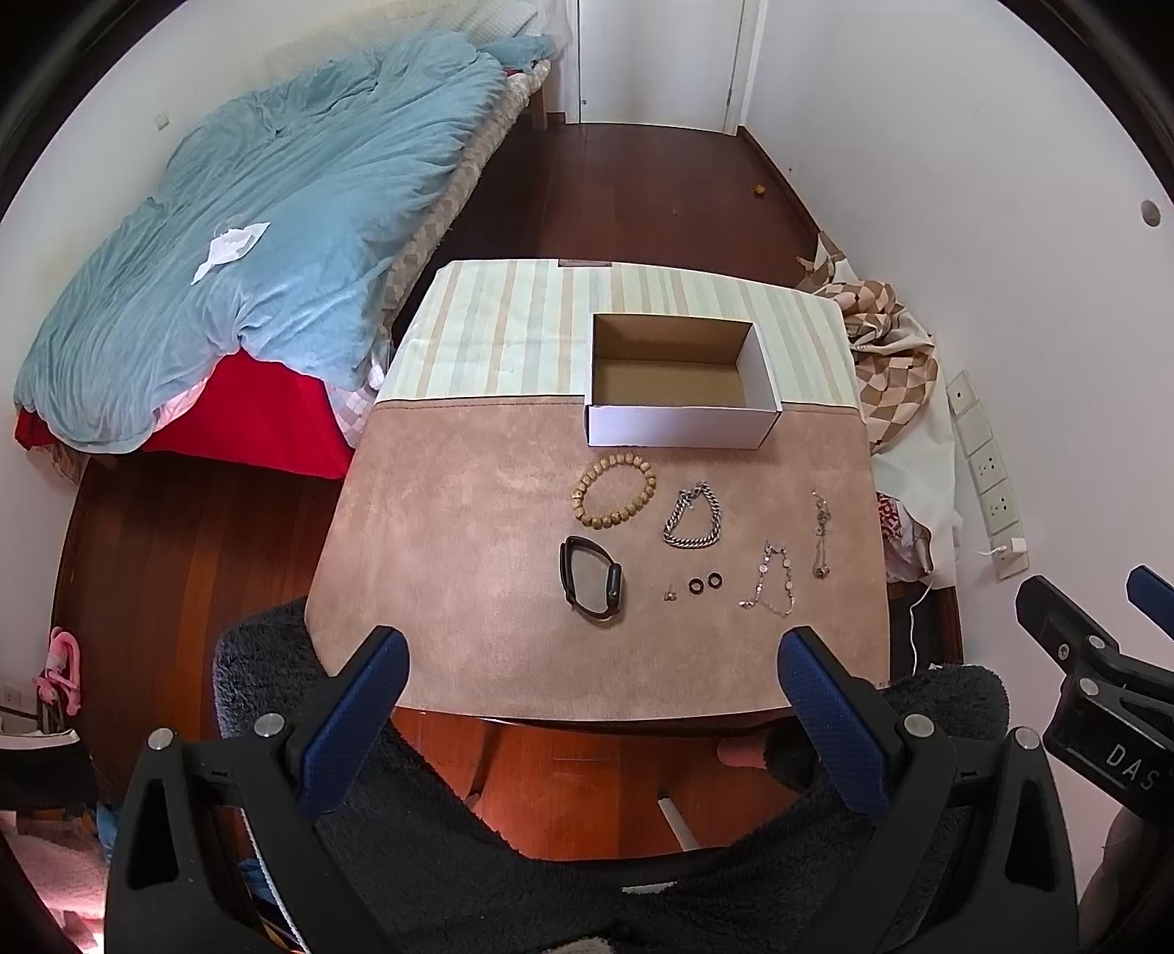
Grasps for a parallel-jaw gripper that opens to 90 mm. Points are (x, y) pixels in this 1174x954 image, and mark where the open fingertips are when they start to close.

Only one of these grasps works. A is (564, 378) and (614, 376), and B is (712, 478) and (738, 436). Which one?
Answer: A

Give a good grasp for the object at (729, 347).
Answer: [[564, 364], [614, 370]]

